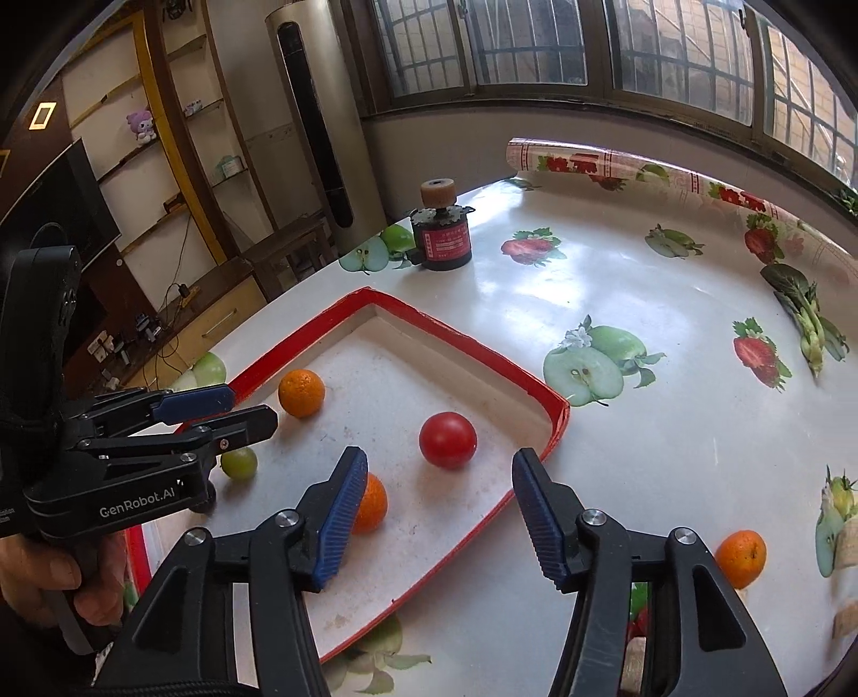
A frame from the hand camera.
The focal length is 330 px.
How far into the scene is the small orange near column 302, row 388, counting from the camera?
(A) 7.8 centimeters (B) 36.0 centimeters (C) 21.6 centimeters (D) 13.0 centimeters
C

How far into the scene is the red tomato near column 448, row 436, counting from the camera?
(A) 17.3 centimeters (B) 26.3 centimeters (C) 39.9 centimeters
A

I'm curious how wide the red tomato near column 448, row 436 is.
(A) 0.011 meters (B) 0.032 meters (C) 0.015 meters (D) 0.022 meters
B

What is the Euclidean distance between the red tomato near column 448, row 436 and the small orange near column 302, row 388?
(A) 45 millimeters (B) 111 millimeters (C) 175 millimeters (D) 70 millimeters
B

